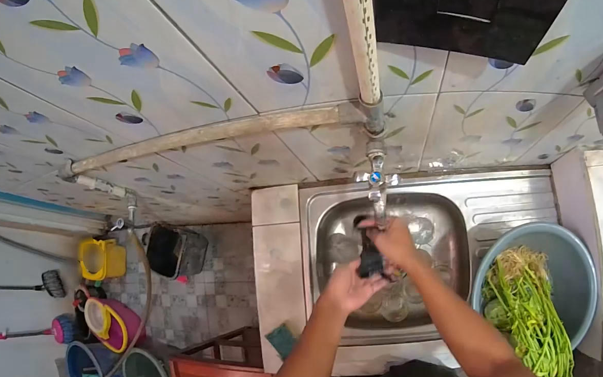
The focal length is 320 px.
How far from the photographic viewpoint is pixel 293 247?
77.9 cm

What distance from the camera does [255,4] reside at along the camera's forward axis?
233mm

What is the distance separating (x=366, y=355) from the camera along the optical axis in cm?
67.2

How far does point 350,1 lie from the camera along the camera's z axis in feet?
0.671

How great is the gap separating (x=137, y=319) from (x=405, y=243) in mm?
1615

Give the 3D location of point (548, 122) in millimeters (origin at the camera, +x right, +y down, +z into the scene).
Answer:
(423, -129, 419)

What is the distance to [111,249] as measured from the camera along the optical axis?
165.9cm

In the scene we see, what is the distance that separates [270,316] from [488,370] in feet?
1.854

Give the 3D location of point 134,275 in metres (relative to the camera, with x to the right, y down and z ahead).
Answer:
(-1.086, 0.516, 1.749)

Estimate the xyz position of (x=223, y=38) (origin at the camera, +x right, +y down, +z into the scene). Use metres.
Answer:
(-0.079, -0.144, 0.273)

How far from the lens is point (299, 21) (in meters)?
0.258

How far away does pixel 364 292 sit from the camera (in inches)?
21.74

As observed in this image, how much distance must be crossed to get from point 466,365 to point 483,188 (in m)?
0.474

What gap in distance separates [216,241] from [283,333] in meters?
1.034

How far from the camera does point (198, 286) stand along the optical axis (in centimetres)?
157.4

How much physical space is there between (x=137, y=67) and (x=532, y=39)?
39.1 centimetres

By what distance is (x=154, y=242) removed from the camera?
1549mm
